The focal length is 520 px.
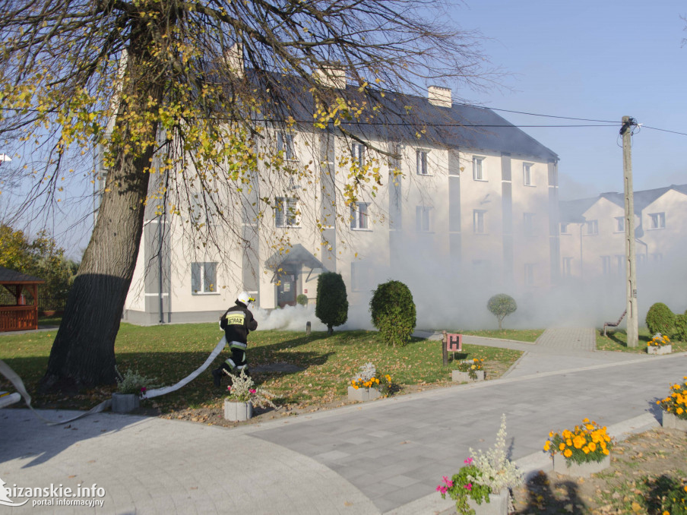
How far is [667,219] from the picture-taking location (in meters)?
37.9

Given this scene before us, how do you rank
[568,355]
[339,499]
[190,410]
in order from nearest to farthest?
[339,499]
[190,410]
[568,355]

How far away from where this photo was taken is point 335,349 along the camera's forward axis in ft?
52.3

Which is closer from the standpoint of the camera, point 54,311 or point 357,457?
point 357,457

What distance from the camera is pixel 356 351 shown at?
50.5 feet

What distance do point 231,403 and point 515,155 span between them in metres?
32.9

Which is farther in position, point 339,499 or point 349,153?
point 349,153

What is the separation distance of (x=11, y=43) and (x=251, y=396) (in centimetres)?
631

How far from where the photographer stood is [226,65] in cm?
861

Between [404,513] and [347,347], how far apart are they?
12.1 meters

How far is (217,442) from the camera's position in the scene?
6380 millimetres

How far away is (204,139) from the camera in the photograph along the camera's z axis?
758cm

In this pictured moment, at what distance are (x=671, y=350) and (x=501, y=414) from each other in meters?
10.3

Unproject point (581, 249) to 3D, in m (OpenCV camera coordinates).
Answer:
(17.40, -0.59, 37.90)

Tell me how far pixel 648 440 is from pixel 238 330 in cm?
661

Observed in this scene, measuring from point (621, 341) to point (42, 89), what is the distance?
17.4 m

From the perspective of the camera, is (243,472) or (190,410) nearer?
(243,472)

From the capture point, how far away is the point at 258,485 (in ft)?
16.1

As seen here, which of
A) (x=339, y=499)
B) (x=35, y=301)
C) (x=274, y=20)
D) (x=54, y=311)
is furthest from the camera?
(x=54, y=311)

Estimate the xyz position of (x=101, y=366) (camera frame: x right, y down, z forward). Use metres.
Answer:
(-4.27, 1.92, 9.34)

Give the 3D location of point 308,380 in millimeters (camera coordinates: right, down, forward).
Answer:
(-712, 2547, 10830)

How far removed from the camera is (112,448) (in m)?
6.13

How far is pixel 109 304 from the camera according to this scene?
9.30 meters
